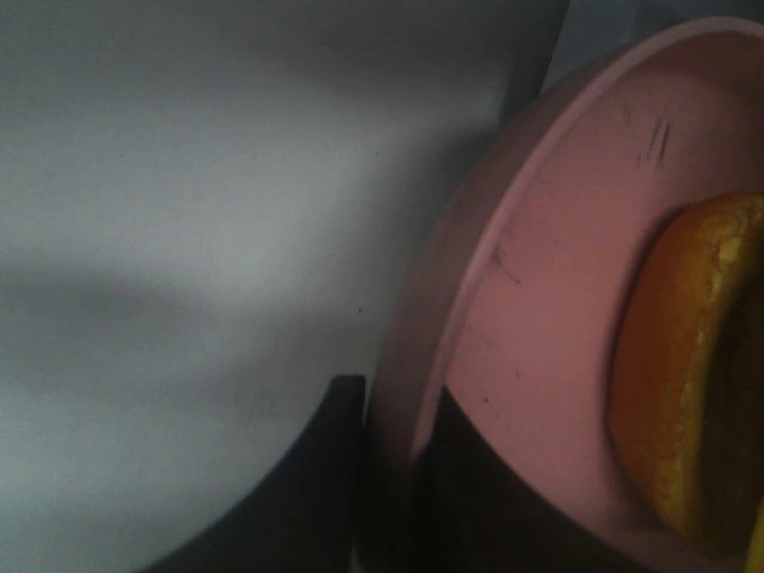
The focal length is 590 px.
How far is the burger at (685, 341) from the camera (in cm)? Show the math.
Actual size ≈ 7.9 cm
Edges: (685, 209), (685, 540)
Size in the image = 540 - 209 = 331 px
Distance = focal length × actual size / size in the image = 590 × 7.9 / 331 = 14.1 cm
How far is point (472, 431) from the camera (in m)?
0.09
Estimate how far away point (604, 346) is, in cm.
15.4
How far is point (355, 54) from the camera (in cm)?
18.6
